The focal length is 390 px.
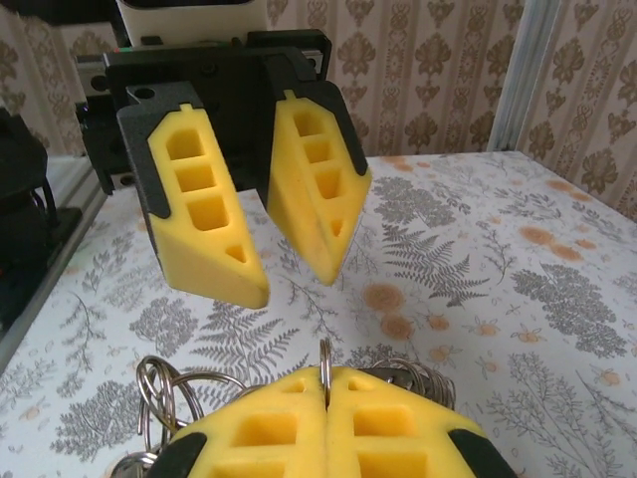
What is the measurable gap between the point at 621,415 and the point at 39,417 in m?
0.416

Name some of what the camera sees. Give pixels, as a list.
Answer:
- thin metal ring [325,357]

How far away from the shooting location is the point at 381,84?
70.7 cm

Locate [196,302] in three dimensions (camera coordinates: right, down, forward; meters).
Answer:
(-0.119, 0.061, 0.370)

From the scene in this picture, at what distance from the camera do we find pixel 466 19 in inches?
26.48

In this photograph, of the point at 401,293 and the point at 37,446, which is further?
the point at 401,293

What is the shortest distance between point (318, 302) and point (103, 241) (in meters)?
0.270

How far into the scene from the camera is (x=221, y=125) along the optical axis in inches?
6.17

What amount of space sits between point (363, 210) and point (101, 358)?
0.347 m

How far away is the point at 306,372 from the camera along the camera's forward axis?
86mm

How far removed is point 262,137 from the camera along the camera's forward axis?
0.156 m

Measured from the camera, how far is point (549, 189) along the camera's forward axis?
0.595m

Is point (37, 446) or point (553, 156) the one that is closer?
point (37, 446)

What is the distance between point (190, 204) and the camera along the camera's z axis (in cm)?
11.3

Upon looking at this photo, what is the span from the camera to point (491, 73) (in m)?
0.733

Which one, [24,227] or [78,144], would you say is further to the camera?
[78,144]

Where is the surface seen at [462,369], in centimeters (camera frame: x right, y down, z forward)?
(11.3, 10.6, 31.1)

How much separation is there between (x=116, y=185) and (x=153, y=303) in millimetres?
232
